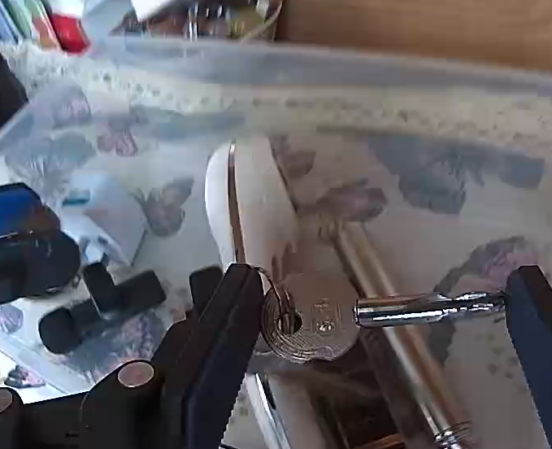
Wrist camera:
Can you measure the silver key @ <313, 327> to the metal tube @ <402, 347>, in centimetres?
roughly 6.7 centimetres
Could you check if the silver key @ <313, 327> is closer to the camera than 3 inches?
No.
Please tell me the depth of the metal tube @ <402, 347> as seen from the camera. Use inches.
It's about 6.7 inches away.
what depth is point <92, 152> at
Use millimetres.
About 291 millimetres.
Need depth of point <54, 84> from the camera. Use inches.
I'd say 12.8 inches.
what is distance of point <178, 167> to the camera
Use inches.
Close to 10.8 inches.
